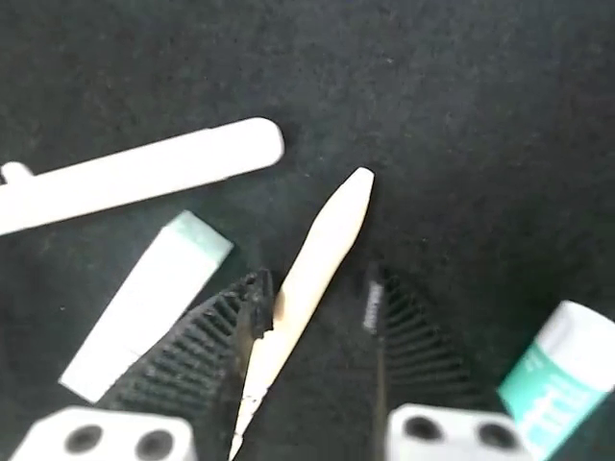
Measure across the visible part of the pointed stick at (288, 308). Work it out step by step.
True span ~ 1.1 cm
Edges: (276, 302), (309, 319)
Span in the image = sqrt((309 - 276)**2 + (319 - 302)**2) = 37 px
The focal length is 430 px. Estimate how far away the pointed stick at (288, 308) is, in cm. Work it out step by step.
Distance from the camera = focal length * true span / span in the image = 430 * 1.1 / 37 = 12.8 cm
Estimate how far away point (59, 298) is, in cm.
14.4
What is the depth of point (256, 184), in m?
0.120
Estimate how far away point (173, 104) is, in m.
0.114
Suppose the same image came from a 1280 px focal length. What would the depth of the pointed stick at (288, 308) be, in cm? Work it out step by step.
Distance from the camera = focal length * true span / span in the image = 1280 * 1.1 / 37 = 38.1 cm
